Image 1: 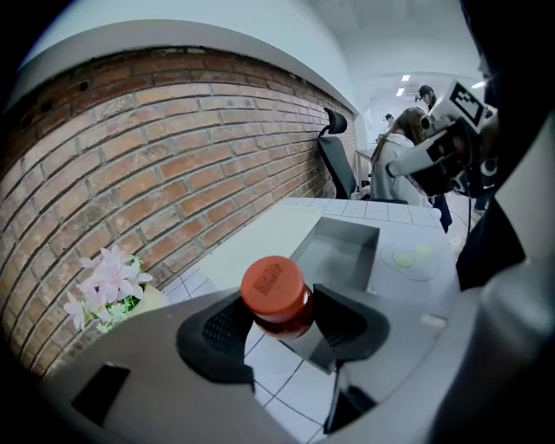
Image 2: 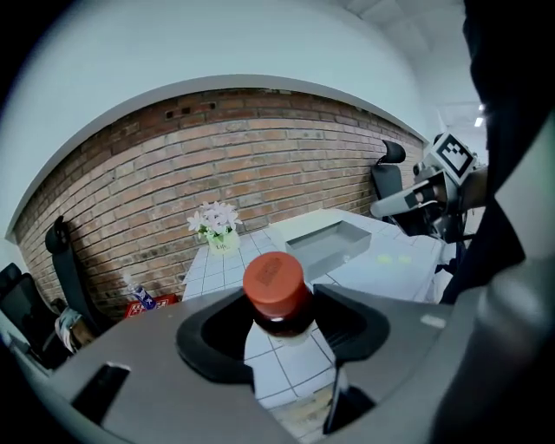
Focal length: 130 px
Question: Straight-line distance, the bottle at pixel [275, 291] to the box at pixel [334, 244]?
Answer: about 40.6 centimeters

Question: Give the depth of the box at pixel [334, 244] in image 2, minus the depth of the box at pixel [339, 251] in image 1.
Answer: 16.2 centimeters

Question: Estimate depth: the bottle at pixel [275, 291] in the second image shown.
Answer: about 6.4 centimeters

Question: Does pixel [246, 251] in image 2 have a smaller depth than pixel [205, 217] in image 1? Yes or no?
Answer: no

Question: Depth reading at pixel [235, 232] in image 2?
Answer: about 50.8 centimeters

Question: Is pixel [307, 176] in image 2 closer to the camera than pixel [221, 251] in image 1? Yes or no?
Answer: no

